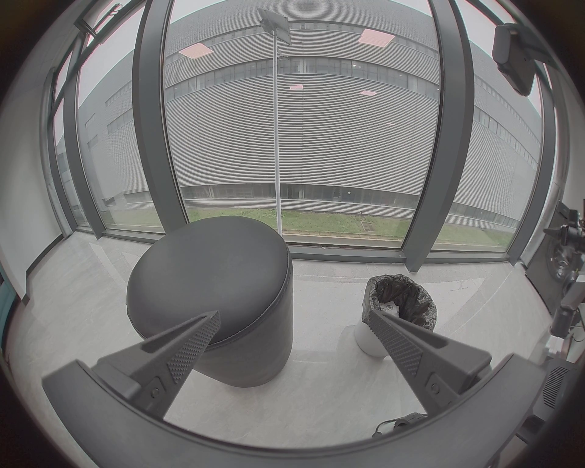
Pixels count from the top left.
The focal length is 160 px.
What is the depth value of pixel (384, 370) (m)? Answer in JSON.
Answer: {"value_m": 0.408}
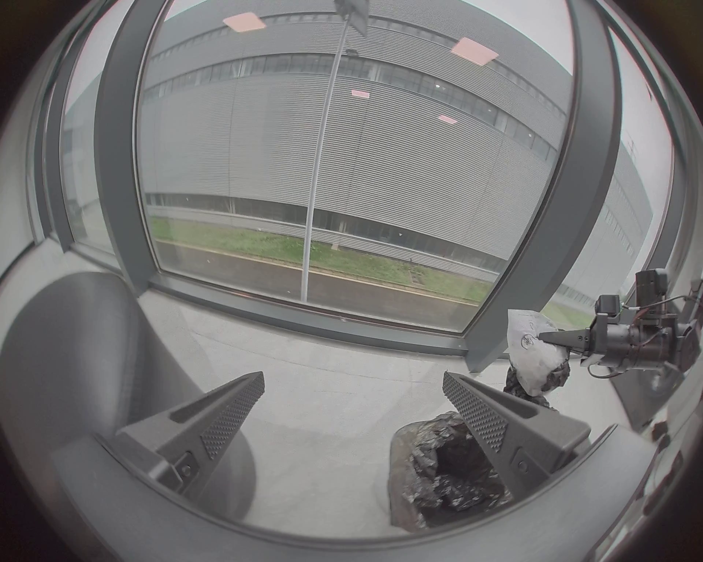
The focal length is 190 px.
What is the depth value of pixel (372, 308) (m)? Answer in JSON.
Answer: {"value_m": 0.653}
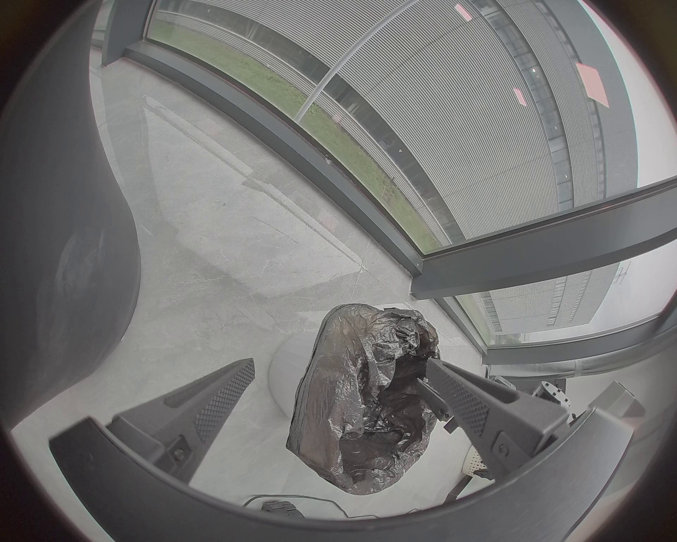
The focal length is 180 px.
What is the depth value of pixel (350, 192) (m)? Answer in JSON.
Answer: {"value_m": 0.482}
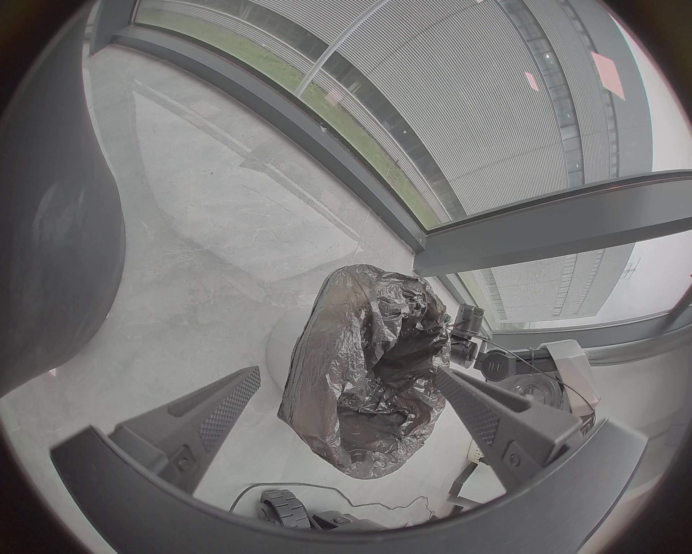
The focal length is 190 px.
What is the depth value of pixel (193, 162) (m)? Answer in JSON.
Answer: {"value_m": 0.244}
